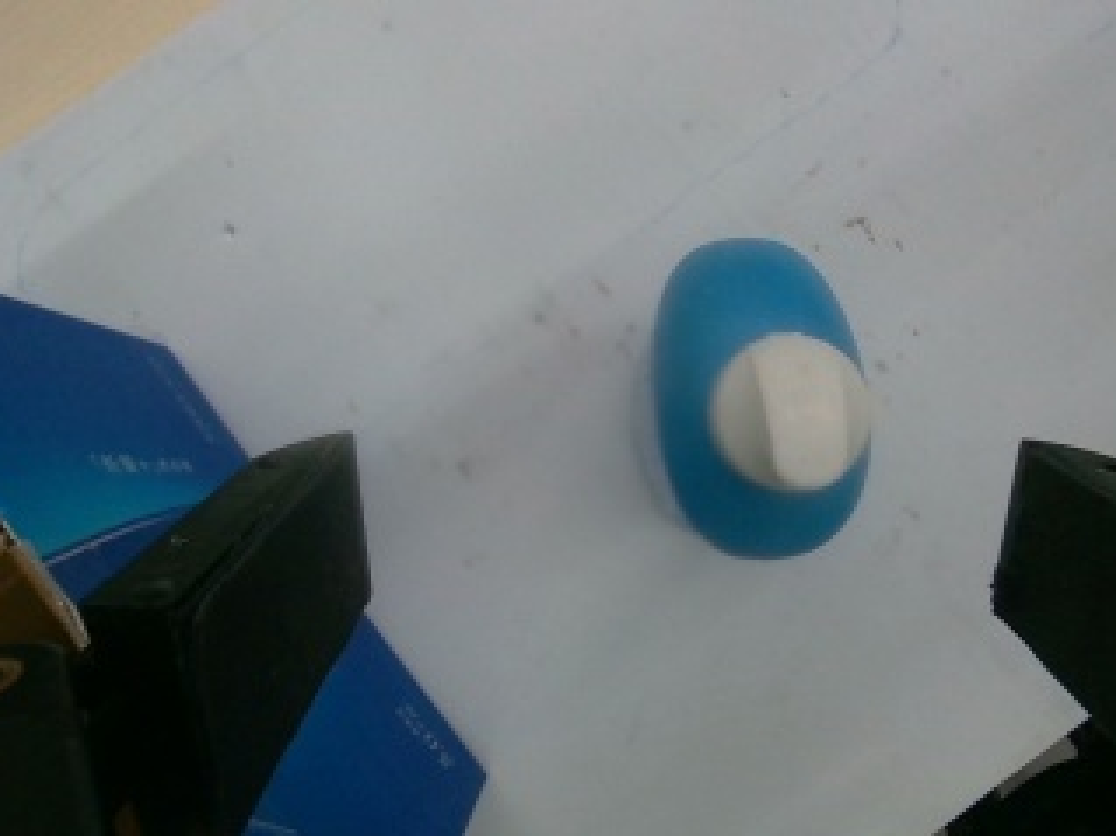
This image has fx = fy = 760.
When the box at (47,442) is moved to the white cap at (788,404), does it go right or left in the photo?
Right

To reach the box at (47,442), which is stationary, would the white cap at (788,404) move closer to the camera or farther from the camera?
Farther

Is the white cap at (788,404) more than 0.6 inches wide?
Yes

